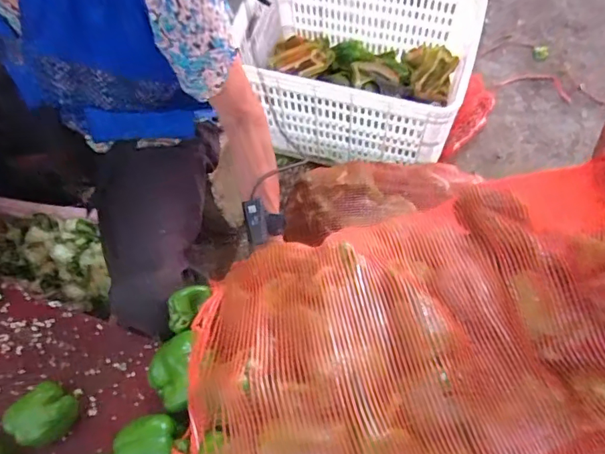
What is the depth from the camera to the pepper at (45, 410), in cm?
68.7
